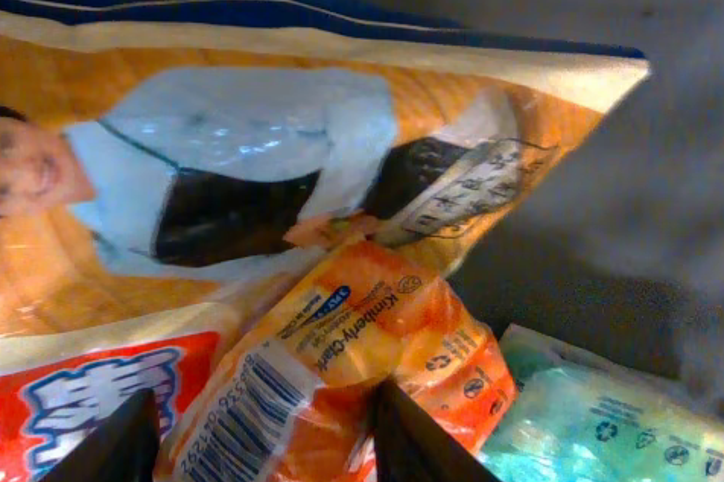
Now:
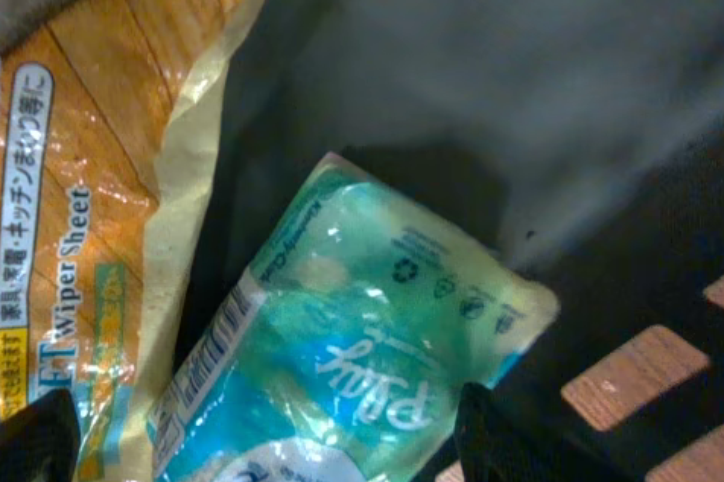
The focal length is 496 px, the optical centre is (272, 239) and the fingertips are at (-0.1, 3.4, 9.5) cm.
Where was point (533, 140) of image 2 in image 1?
[712, 278]
